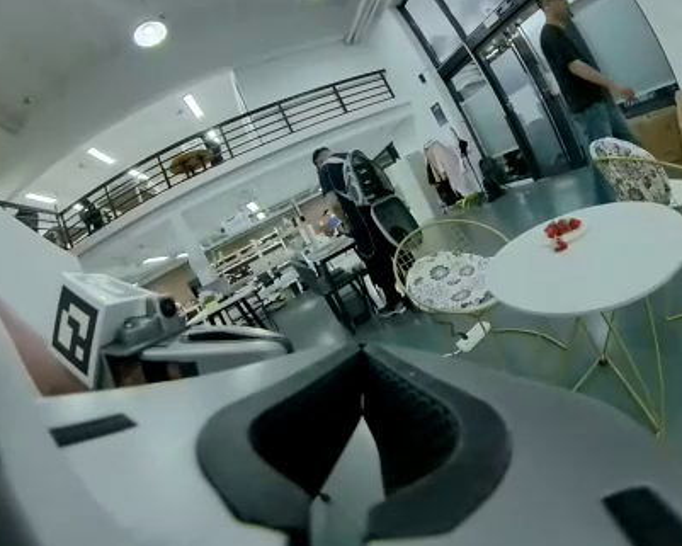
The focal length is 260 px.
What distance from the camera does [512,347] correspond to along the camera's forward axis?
113.9cm

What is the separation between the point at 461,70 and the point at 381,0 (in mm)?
2217

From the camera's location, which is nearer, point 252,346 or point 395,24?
point 252,346

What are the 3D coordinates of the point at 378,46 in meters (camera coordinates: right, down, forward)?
(0.736, -4.998, 4.357)

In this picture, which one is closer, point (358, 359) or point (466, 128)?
point (358, 359)

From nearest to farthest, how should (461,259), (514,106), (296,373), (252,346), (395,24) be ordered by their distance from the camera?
(296,373) → (252,346) → (461,259) → (514,106) → (395,24)

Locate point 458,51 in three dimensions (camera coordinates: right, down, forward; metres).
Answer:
(2.000, -3.802, 3.182)

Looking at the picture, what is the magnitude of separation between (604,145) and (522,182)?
4.10 metres

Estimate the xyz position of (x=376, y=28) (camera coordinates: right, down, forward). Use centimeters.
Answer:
(66.1, -527.3, 404.1)

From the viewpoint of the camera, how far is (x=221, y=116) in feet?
14.29

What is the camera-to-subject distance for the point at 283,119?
4537 mm

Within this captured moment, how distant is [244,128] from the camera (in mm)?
4458

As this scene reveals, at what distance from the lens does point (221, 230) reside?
4.70 m

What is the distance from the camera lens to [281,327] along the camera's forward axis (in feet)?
11.64

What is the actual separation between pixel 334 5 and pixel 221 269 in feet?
18.68

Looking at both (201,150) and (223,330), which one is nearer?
(223,330)

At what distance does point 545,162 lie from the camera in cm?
318.6

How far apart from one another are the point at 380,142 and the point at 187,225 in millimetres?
4295

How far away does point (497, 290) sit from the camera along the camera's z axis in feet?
1.72

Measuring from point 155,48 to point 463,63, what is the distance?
543.1 centimetres

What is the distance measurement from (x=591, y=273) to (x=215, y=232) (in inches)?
205.85

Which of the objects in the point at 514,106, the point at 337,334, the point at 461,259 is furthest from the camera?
the point at 514,106

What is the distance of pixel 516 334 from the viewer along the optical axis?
1.20 metres
